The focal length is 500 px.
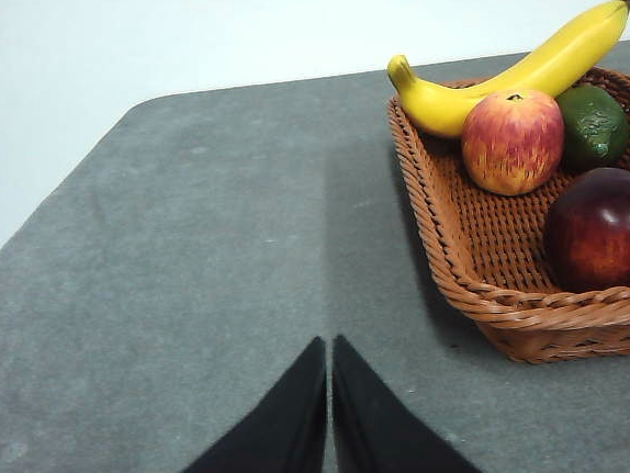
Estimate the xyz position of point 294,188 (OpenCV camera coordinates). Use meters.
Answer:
(-0.018, -0.043, 0.438)

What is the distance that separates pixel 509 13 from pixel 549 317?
0.581 metres

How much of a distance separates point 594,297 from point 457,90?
231mm

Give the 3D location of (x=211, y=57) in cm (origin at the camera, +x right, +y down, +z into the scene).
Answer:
(-14.1, -24.4, 68.2)

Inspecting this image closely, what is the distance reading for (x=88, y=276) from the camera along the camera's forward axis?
0.368m

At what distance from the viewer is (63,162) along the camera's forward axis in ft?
2.516

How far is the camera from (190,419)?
0.254m

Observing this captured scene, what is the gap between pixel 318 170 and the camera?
461 mm

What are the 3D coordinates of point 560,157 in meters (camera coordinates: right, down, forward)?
(0.174, -0.056, 0.349)

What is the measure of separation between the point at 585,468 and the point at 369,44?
0.588 meters

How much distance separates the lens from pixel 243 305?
320mm

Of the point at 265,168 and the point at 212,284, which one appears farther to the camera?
the point at 265,168

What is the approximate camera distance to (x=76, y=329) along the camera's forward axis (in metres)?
0.322

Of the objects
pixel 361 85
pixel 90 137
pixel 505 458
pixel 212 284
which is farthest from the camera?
pixel 90 137

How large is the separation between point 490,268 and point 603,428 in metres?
0.107

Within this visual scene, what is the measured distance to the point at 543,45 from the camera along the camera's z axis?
388 mm

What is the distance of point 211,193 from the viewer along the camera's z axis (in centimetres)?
45.0

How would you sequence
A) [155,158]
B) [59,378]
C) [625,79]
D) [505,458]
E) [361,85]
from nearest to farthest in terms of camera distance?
[505,458] → [59,378] → [625,79] → [155,158] → [361,85]

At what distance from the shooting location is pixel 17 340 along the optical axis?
321mm

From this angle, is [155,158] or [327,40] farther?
[327,40]

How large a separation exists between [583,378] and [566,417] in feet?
0.086

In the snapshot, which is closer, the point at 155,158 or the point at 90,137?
the point at 155,158

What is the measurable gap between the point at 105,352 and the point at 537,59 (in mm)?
369
